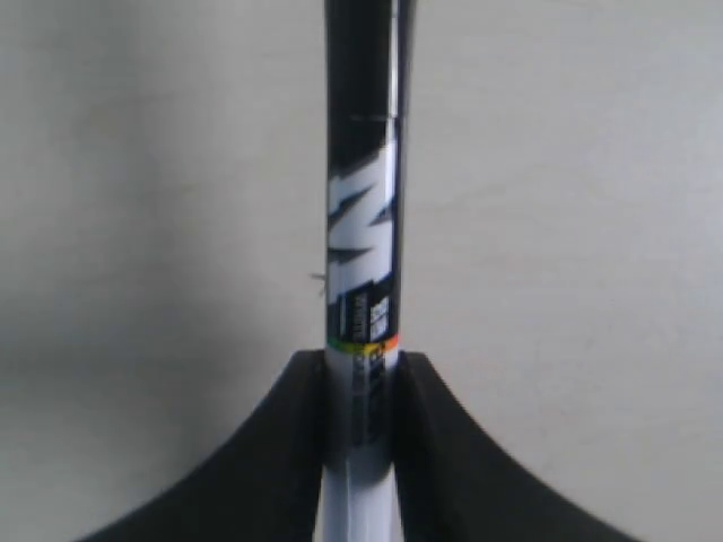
### What's the distance from my viewpoint to point (437, 243)?
0.137 meters

### What's the distance from my viewpoint to point (715, 227)?
0.148 meters

### What's the distance from my viewpoint to point (60, 294)?
0.127 meters

